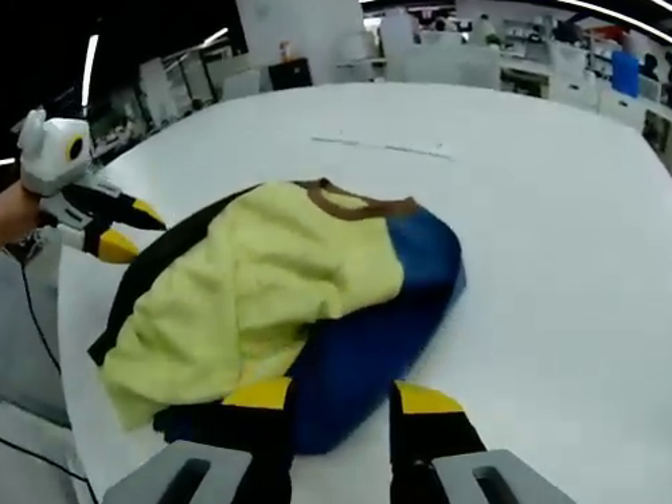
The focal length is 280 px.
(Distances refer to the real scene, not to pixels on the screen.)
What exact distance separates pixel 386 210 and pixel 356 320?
0.463 ft

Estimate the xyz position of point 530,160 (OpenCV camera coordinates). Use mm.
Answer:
(287, -134, 334)

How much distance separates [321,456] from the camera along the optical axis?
0.132m

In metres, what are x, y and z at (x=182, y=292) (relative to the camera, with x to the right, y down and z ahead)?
(-0.115, 0.030, 0.190)

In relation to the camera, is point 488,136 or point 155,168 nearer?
point 488,136

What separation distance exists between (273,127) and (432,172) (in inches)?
19.78

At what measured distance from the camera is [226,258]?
21.8 cm

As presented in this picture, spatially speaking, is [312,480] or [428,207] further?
[428,207]

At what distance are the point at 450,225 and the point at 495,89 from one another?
0.813 meters

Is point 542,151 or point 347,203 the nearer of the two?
point 347,203

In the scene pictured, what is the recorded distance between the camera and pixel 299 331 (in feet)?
0.612

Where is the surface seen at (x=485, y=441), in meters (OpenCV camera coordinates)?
(0.084, 0.106, 0.118)

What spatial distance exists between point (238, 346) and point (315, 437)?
81 mm

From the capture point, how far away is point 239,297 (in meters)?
0.200

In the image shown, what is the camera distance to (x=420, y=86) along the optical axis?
0.825 m

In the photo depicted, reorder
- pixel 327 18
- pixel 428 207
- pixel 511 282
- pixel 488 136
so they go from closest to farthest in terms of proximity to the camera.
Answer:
1. pixel 511 282
2. pixel 428 207
3. pixel 488 136
4. pixel 327 18

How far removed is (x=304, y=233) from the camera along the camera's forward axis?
25.5 centimetres

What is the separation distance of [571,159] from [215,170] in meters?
0.655

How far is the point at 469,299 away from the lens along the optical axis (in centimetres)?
19.5

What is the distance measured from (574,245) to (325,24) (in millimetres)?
3178

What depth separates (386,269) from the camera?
196 mm

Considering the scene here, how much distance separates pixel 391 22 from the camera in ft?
5.869

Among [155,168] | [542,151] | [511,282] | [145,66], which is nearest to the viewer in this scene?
[511,282]
